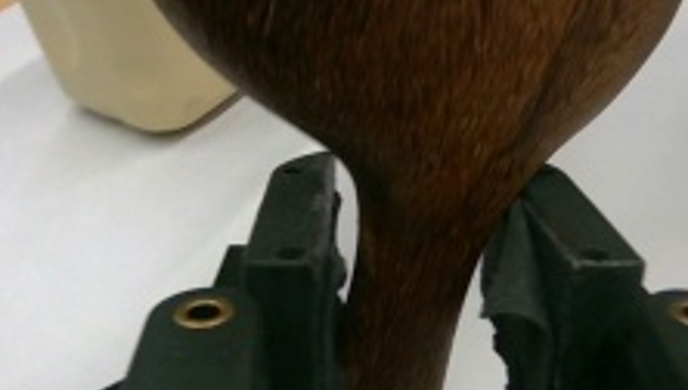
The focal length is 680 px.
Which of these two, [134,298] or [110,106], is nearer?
[134,298]

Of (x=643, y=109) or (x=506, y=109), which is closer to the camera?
(x=506, y=109)

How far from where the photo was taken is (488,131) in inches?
3.44

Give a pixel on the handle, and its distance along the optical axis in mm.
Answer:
(407, 332), 91 mm

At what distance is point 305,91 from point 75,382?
6.46 inches

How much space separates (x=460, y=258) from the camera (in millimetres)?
92

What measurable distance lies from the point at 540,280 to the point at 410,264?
0.057ft

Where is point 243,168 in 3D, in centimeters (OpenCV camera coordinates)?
(-4.2, -1.1, 28.3)

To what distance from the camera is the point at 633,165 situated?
0.851 feet

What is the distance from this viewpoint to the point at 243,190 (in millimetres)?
272

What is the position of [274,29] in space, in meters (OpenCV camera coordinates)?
(-0.008, -0.020, 0.082)

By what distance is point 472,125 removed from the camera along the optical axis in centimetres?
8.6

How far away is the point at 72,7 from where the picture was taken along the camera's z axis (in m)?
0.268

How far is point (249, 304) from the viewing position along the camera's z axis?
7.8 centimetres

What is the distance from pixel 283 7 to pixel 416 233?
0.111 feet

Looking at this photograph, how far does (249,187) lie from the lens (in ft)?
0.895
